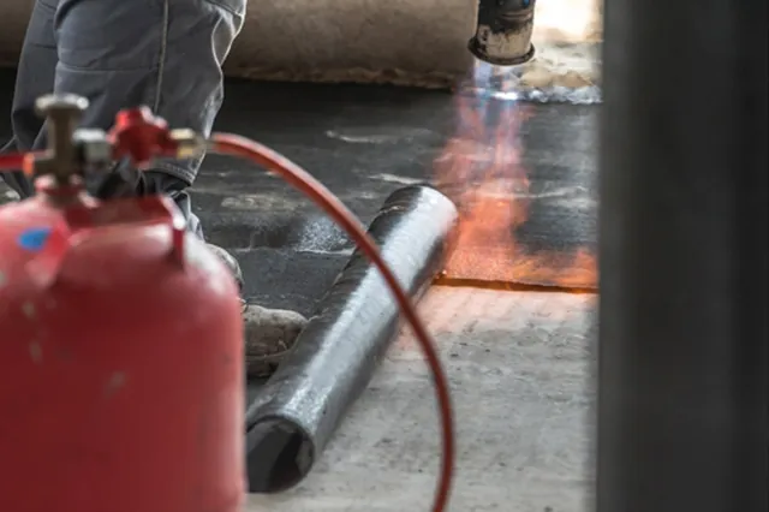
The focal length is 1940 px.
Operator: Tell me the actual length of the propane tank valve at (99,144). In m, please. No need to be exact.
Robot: 0.2 metres
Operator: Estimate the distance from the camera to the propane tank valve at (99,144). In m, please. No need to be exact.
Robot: 2.0 metres
